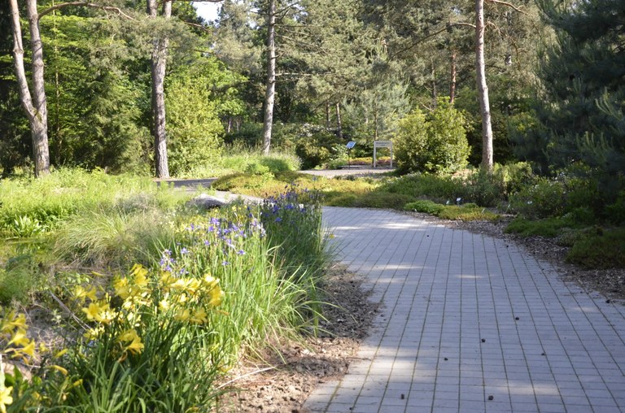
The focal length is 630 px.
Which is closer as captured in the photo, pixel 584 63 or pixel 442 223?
pixel 584 63

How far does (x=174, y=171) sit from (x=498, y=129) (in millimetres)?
14747

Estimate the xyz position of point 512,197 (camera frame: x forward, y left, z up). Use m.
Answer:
(13.10, -4.15, 0.19)

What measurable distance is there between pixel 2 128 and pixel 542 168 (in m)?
24.1

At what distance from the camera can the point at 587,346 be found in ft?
17.1

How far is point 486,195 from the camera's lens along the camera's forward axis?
50.9ft

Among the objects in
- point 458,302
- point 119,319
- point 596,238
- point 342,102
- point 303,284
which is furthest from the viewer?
point 342,102

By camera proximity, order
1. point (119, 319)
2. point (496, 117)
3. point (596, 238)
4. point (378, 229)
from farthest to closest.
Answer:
point (496, 117), point (378, 229), point (596, 238), point (119, 319)

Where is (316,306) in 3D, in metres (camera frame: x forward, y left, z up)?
(5.89, -0.04, -0.94)

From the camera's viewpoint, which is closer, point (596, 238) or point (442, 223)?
point (596, 238)

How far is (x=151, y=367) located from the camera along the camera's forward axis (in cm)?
327

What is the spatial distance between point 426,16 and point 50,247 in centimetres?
1849

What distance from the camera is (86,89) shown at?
90.4ft

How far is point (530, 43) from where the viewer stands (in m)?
23.5

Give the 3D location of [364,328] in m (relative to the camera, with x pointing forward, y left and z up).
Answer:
(5.84, -0.49, -1.13)

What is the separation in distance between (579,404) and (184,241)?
362 cm

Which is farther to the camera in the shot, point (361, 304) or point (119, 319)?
point (361, 304)

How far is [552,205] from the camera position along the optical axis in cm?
1184

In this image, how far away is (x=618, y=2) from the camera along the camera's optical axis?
8938 mm

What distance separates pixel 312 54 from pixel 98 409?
103ft

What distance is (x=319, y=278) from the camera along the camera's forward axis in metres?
6.05

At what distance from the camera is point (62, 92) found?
29.0m

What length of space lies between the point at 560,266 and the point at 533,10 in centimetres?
1680
